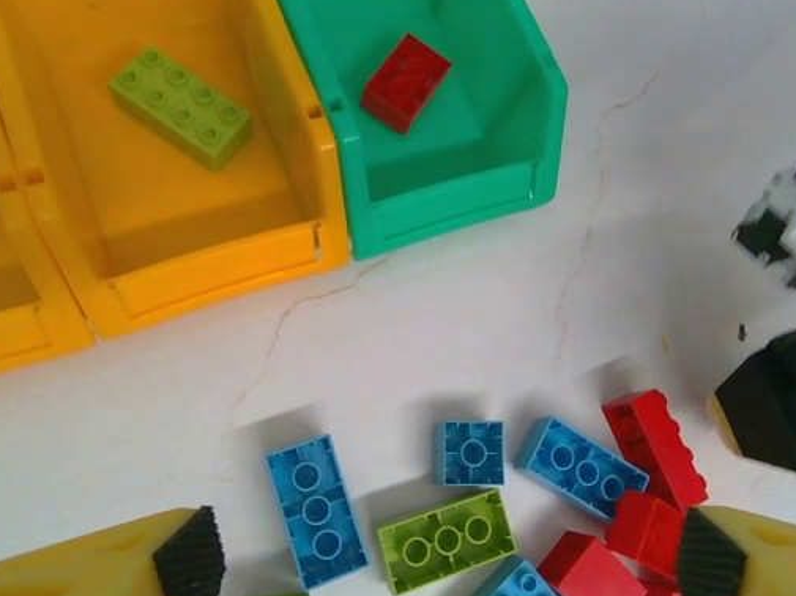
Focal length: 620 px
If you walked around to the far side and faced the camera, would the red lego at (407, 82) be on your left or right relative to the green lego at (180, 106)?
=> left
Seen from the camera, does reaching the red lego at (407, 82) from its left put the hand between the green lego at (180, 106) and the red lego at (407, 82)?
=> yes
